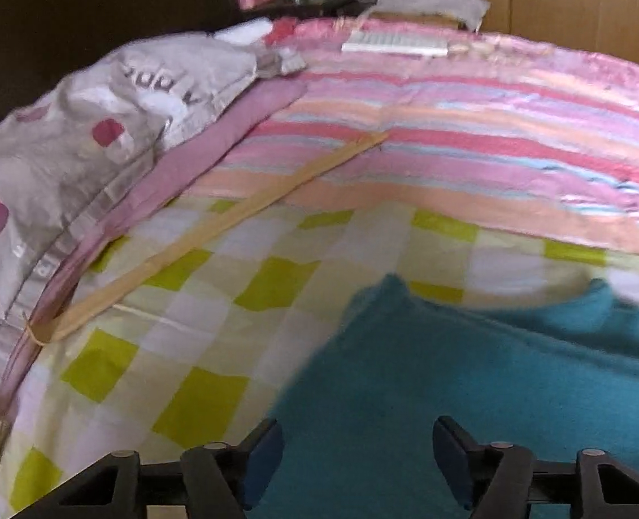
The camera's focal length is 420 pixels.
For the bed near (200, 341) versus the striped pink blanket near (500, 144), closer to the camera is the bed.
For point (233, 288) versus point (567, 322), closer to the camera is point (567, 322).
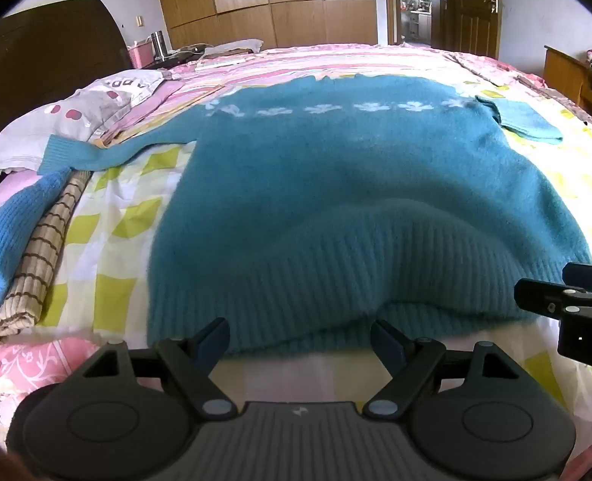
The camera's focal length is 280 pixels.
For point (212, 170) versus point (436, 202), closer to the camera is point (436, 202).
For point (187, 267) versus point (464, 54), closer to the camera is point (187, 267).
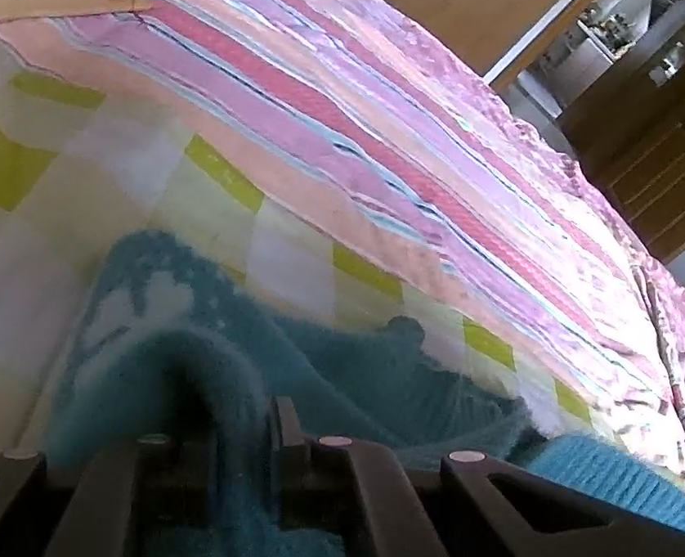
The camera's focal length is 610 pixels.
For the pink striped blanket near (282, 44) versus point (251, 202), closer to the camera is point (251, 202).
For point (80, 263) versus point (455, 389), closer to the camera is point (80, 263).
